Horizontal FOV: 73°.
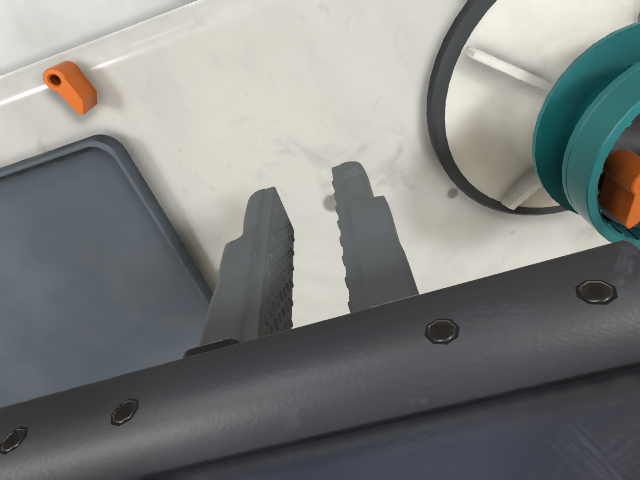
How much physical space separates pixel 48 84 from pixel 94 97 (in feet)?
0.073

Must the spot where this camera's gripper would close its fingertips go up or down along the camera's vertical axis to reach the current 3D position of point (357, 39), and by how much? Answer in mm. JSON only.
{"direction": "up", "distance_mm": 88}

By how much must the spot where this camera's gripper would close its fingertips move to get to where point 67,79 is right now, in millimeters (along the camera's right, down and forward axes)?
(-120, -64, 55)

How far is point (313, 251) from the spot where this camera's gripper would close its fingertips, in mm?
140

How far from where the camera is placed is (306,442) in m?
0.056

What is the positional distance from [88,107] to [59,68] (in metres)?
0.021

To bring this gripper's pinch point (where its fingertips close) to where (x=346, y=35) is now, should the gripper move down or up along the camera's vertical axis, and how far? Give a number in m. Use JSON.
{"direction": "up", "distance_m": 0.089}

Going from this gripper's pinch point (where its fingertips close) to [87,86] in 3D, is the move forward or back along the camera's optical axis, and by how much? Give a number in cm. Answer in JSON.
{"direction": "forward", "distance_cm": 6.8}

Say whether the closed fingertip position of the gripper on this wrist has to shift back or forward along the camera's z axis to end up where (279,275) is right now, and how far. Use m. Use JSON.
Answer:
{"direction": "back", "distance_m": 0.032}

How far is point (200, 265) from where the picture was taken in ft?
0.973

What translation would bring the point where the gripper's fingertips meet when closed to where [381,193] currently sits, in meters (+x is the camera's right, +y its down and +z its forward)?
(0.041, -0.015, 0.116)

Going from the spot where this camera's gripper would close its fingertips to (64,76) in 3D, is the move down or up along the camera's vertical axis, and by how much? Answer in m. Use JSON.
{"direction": "up", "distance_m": 0.064}

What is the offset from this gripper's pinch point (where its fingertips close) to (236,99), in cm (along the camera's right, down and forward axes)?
(-4.2, -6.2, 8.0)

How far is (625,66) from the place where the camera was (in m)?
0.178

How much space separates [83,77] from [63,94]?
17mm

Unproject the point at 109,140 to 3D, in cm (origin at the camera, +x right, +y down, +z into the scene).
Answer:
(-11.4, -5.4, 23.6)

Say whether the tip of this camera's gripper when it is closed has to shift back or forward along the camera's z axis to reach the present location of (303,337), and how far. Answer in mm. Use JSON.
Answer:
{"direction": "back", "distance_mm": 87}

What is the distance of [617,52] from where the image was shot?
17.4 cm

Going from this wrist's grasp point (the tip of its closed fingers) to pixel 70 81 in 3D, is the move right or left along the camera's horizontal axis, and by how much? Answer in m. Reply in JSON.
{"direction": "left", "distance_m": 0.119}

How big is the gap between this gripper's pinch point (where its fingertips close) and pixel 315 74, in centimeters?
10.4
